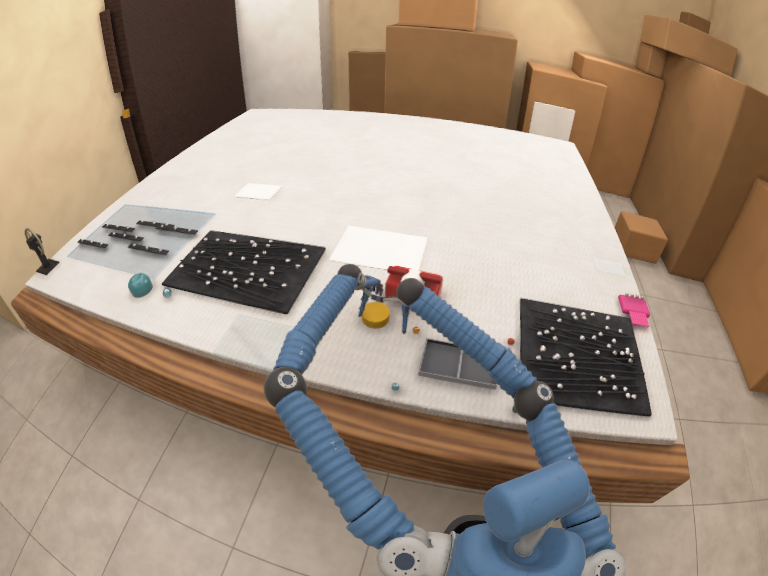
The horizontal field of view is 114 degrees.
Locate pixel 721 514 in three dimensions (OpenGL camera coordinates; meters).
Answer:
(1.981, -1.329, -1.365)

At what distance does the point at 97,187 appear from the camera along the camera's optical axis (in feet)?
9.536

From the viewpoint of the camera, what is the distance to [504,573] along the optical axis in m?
0.575

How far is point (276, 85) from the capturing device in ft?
14.527

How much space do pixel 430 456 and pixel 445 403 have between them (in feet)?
0.609

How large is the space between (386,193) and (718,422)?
9.009ft

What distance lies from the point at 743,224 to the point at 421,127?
10.030 feet

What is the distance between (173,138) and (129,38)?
1247 mm

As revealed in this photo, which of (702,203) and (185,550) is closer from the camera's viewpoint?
(185,550)

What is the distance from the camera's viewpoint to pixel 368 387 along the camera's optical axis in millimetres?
1291

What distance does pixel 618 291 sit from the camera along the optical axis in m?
1.669

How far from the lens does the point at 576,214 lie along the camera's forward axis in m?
2.192

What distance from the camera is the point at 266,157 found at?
8.923 feet

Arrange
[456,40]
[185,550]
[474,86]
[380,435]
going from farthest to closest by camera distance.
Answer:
[474,86], [456,40], [185,550], [380,435]

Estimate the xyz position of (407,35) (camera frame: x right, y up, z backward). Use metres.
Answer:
(0.240, 2.580, -3.369)

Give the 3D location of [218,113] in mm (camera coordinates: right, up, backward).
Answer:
(-2051, 2162, -4159)

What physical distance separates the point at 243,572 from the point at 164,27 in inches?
175.60

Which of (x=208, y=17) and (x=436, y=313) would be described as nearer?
(x=436, y=313)

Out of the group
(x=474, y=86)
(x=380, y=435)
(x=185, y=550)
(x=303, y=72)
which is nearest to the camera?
(x=380, y=435)

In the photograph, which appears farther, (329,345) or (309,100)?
(309,100)

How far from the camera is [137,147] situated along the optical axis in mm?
3177

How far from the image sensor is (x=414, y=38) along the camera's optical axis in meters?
3.375

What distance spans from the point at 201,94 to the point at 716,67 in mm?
5672
